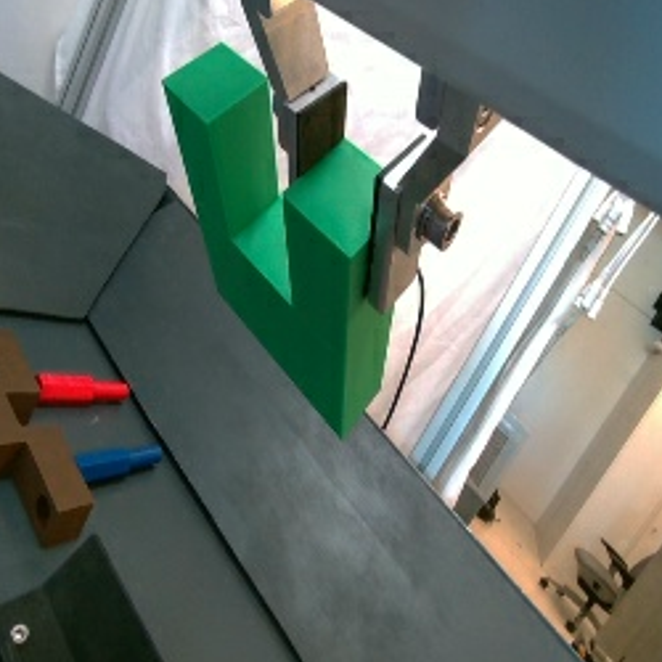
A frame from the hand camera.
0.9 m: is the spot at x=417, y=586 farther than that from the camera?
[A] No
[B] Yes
A

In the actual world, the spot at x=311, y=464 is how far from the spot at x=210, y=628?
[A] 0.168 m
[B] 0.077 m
A

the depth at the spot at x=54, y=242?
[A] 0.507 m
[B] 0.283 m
A

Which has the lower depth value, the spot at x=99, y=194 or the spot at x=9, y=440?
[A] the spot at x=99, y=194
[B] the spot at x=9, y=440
B

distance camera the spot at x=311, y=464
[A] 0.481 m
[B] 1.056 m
A

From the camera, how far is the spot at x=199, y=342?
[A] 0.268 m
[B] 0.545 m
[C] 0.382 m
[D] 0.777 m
B

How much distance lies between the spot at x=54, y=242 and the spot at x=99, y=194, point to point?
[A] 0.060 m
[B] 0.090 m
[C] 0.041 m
B

